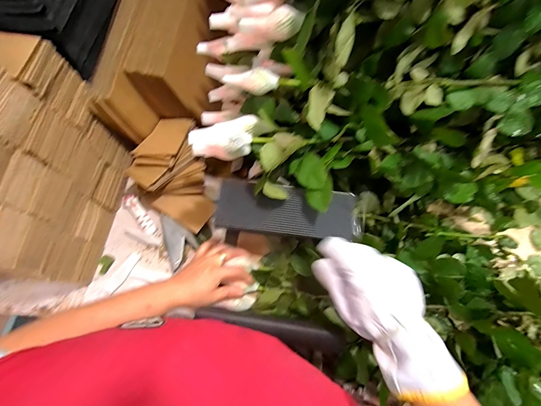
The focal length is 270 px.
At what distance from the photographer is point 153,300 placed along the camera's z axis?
393 mm

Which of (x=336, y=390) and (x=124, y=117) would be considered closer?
(x=336, y=390)

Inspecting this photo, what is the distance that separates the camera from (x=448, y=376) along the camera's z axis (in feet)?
0.95

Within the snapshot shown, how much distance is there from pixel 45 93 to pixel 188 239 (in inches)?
13.70

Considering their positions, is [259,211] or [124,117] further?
[124,117]

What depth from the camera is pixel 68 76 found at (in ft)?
1.52

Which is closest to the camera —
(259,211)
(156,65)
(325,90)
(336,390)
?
(336,390)

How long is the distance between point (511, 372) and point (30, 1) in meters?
0.89

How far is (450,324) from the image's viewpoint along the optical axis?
0.47m

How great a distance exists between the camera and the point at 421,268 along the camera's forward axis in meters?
0.47

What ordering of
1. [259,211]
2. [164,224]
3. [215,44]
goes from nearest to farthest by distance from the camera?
[259,211] → [215,44] → [164,224]

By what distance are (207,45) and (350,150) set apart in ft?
1.01

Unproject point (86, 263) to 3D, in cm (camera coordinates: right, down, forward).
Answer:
(-37.8, 12.4, 55.6)

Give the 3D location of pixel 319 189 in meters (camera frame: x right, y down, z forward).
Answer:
(0.070, -0.019, 0.386)

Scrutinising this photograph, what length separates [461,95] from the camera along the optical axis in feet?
1.32

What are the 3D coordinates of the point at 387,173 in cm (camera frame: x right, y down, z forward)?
(18.4, -4.7, 42.7)

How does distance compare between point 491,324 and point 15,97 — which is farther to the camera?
point 491,324

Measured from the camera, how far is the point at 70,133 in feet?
1.53

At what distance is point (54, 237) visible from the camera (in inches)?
18.15

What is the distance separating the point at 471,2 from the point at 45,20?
59.0cm

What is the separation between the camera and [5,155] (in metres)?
0.37

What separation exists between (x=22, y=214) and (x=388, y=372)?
0.54m

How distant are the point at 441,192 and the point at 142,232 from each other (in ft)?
1.95
